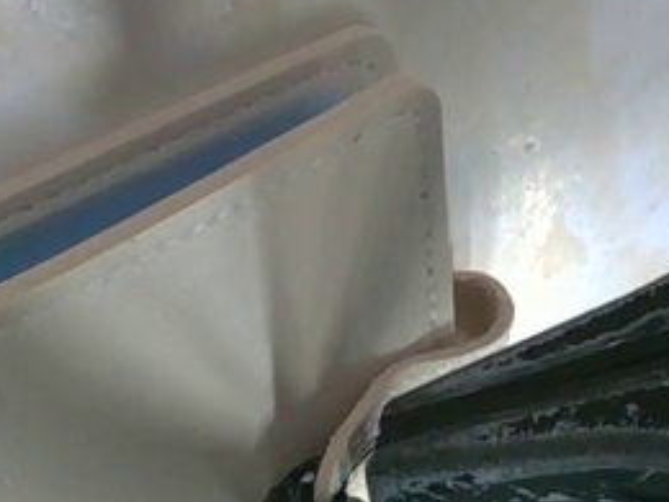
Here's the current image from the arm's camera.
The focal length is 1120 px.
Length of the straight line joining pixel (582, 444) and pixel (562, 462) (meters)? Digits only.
0.004
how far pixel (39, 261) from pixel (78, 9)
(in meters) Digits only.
0.026
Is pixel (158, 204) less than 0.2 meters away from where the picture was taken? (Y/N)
Y
